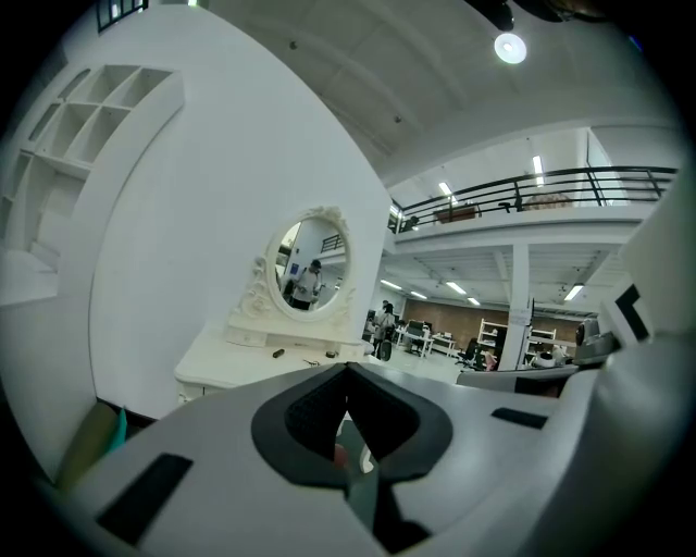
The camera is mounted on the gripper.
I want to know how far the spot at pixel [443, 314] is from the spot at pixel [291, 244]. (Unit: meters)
6.42

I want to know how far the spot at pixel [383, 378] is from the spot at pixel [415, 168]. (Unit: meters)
4.86

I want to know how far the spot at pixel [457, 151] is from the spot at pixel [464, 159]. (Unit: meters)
0.76

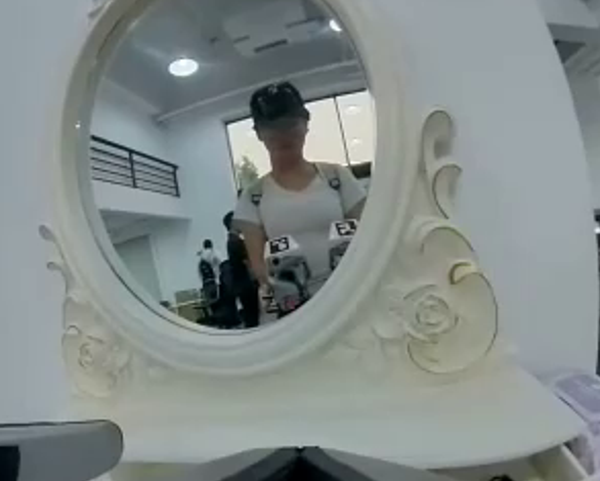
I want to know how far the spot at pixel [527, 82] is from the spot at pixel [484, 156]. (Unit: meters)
0.14

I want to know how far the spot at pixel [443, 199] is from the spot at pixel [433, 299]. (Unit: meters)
0.11

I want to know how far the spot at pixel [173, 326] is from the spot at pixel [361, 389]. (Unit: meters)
0.28

